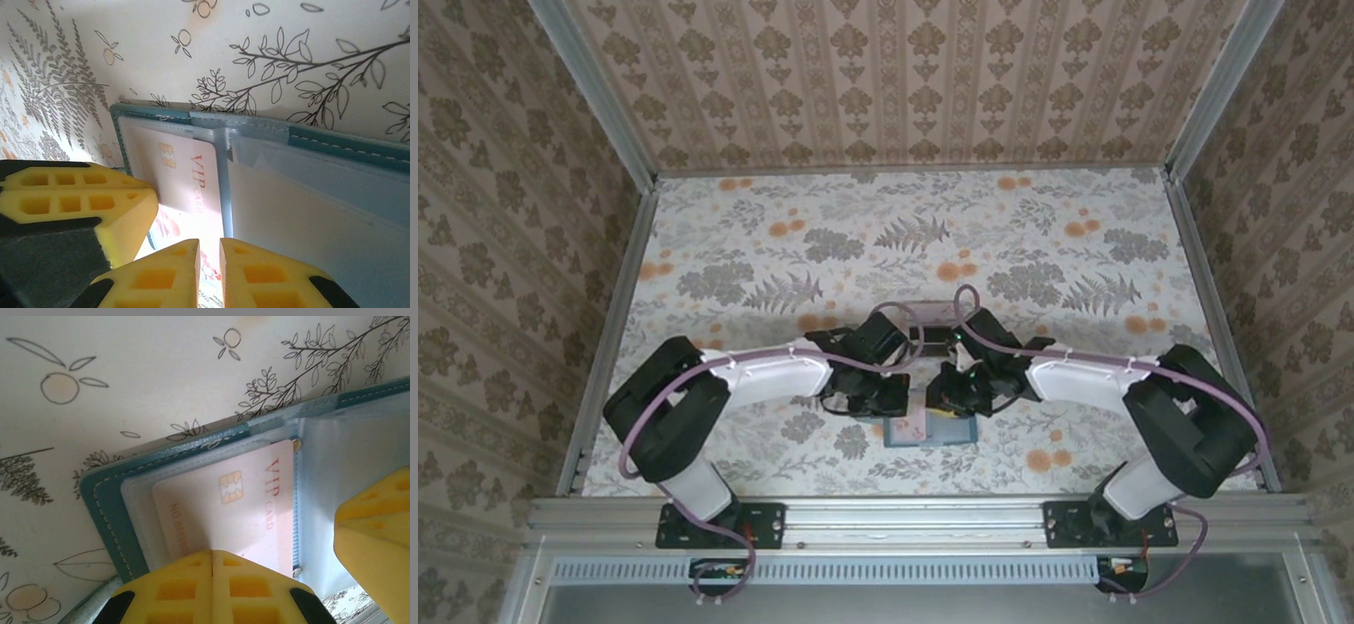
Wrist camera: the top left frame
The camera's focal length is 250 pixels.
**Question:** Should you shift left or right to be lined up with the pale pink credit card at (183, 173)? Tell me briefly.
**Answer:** Looks like left.

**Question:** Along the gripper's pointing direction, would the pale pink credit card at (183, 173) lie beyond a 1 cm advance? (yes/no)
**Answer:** yes

